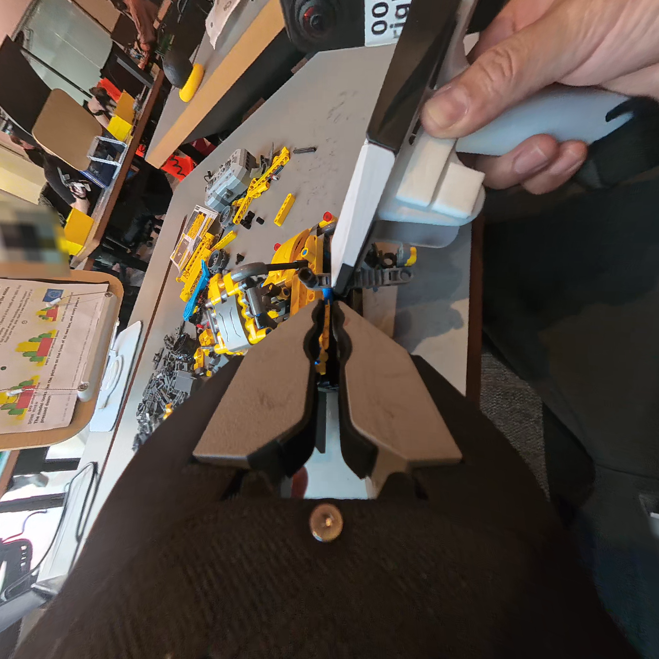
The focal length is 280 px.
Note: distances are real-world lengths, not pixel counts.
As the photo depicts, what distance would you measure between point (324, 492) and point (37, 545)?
92.58 inches

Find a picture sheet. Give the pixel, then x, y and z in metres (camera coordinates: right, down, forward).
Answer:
(46, 356), at (-0.464, 0.045, 0.453)

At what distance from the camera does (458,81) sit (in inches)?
4.32

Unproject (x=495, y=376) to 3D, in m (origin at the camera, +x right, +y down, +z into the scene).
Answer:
(0.456, 0.128, 0.761)

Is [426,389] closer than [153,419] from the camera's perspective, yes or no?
Yes

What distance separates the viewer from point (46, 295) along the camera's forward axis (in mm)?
509

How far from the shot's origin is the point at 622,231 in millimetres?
206

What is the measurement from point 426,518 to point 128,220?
2047mm

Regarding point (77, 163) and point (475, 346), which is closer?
point (475, 346)

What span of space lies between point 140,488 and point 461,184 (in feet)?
0.498

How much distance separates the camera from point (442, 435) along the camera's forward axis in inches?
2.72

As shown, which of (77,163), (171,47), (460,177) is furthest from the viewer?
(77,163)

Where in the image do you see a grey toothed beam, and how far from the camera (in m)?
[383,276], 0.141 m

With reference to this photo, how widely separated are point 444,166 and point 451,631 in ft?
0.480

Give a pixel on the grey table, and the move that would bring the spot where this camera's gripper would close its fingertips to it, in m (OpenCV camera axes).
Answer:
[431, 321], offset (0.068, 0.009, 0.030)

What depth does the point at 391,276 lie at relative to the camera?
5.57 inches

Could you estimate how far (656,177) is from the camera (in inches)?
7.92

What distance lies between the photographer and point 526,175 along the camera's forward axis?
14.2cm

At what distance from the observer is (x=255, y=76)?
1.593 ft

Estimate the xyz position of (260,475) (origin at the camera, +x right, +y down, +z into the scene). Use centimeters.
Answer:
(-1.5, 3.2, 6.0)

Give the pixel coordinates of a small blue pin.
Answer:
(327, 295)
